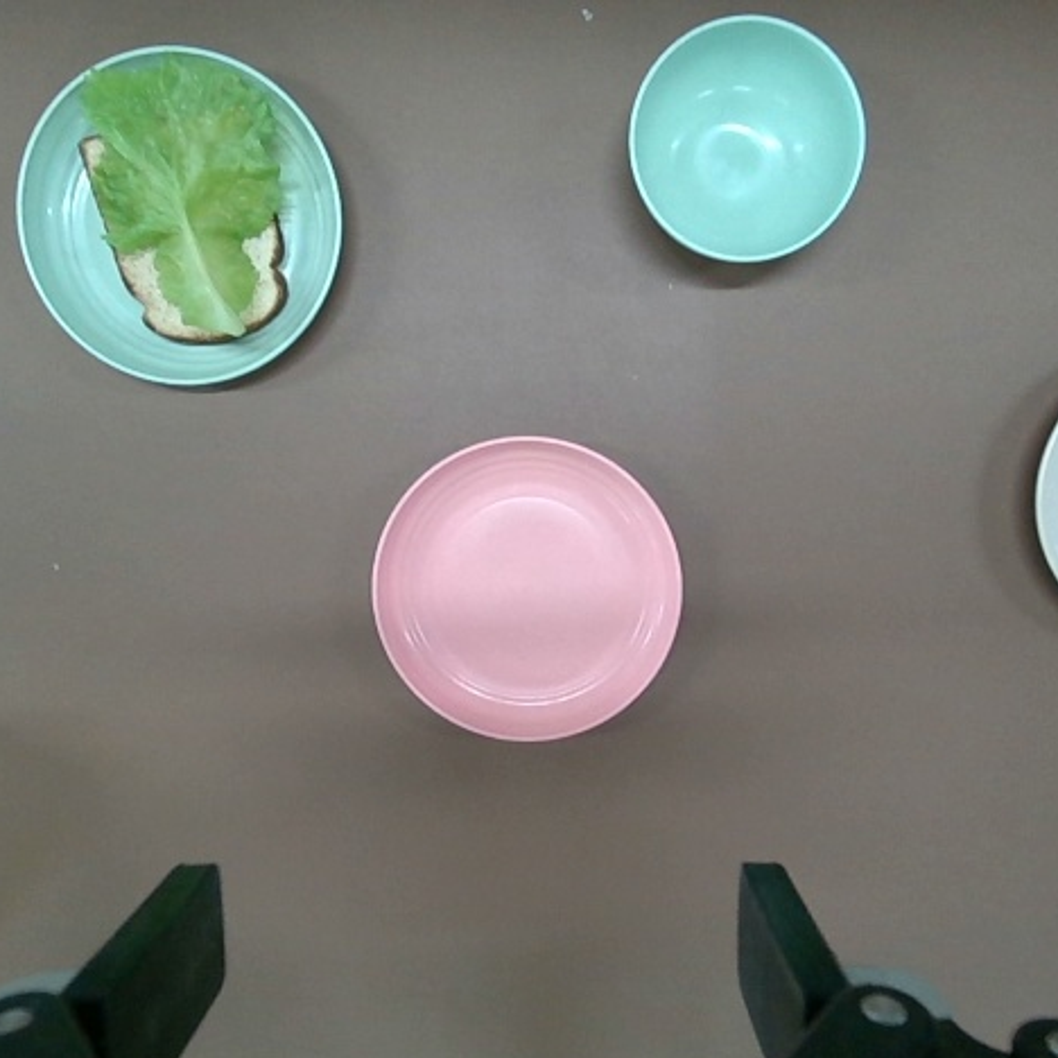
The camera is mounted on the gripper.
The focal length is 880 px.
Q: How wide must the gripper open to fit around the pink plate at x=527, y=575? In inches, please.
A: 7.7
Q: What's the z-distance of the pink plate at x=527, y=575 from the camera? In inches, please.
A: 22.8
